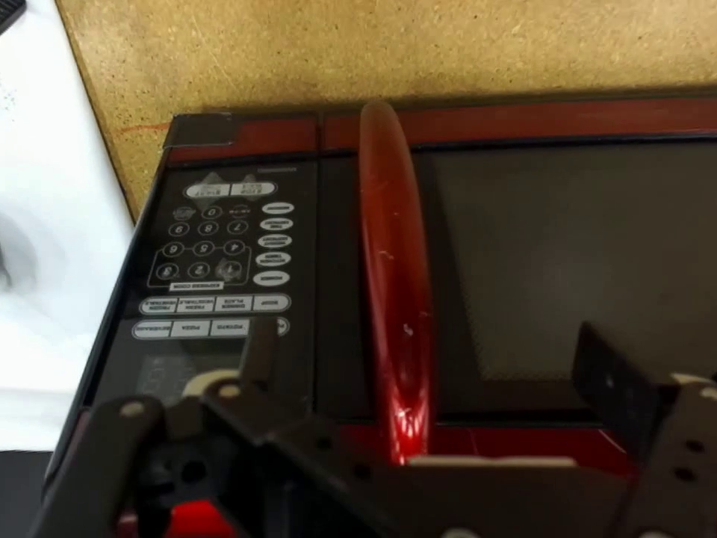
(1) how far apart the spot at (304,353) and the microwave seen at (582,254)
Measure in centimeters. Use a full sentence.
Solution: The real-world distance between the spot at (304,353) and the microwave seen at (582,254) is approximately 15.0 centimeters.
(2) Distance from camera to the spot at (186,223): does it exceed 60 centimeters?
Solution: No.
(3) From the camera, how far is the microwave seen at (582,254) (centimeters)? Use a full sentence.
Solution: From the viewpoint of this photo, the microwave seen at (582,254) is 28.2 centimeters away.
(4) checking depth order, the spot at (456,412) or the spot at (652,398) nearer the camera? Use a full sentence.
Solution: Out of the spot at (456,412) and the spot at (652,398), closest to the camera is the spot at (652,398).
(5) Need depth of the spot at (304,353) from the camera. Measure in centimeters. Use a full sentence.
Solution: The z-distance from the camera to the spot at (304,353) is 23.5 centimeters.
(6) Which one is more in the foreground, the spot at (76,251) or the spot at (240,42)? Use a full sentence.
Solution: Of the two, the spot at (76,251) and the spot at (240,42), the one nearest the camera is the spot at (240,42).
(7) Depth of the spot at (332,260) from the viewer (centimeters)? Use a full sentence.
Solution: The camera depth at the spot at (332,260) is 27.4 centimeters.
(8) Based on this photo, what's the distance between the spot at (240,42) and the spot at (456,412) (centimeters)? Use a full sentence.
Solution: The distance of the spot at (240,42) from the spot at (456,412) is about 27.1 centimeters.
